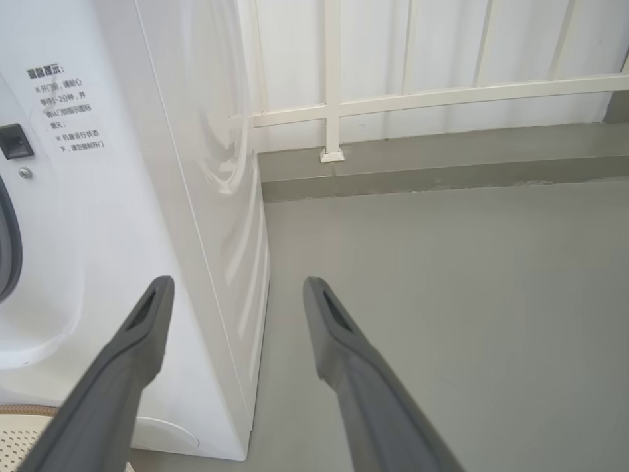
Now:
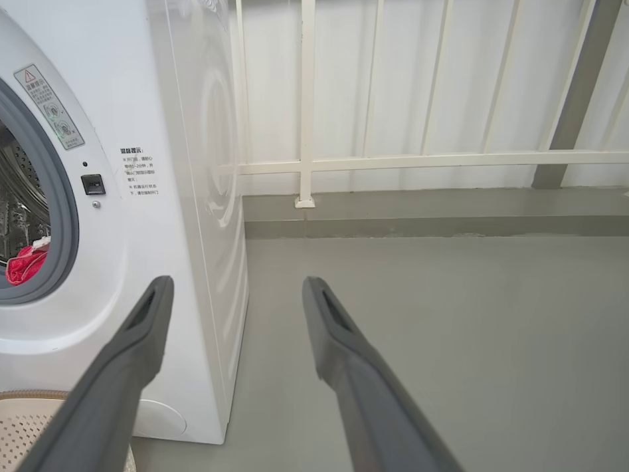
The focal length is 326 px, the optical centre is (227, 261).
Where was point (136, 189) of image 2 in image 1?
[68, 142]
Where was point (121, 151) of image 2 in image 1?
[30, 74]
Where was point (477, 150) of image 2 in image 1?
[542, 77]
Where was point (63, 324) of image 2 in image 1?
[31, 332]
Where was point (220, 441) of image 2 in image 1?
[241, 457]
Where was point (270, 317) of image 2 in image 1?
[297, 295]
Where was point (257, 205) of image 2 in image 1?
[276, 163]
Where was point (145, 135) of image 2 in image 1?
[62, 38]
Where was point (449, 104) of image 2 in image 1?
[509, 20]
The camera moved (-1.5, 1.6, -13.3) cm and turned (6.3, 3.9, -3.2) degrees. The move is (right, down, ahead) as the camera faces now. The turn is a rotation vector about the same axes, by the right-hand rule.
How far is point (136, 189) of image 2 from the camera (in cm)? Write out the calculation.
In image 1: (68, 142)
Lens distortion: small
With the camera's turn undone = (68, 142) rotated by (-6.3, -3.9, 3.2) degrees = (52, 169)
Disparity in x = 52 - 136 = -84 px
Pixels from centre = 52 - 227 = -175 px
Depth = (focal length × move right - pixels from centre × move ahead) / disparity = (326 × (-1.5) - (-175) × (-13.3)) / (-84) = (-489 - 2327.5) / (-84) = -2816.5 / (-84) = 33.5 cm
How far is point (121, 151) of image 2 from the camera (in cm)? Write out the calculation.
In image 1: (30, 74)
Lens distortion: small
With the camera's turn undone = (30, 74) rotated by (-6.3, -3.9, 3.2) degrees = (21, 101)
Disparity in x = 21 - 121 = -100 px
Pixels from centre = 21 - 227 = -206 px
Depth = (focal length × move right - pixels from centre × move ahead) / disparity = (326 × (-1.5) - (-206) × (-13.3)) / (-100) = (-489 - 2739.8) / (-100) = -3228.8 / (-100) = 32.3 cm
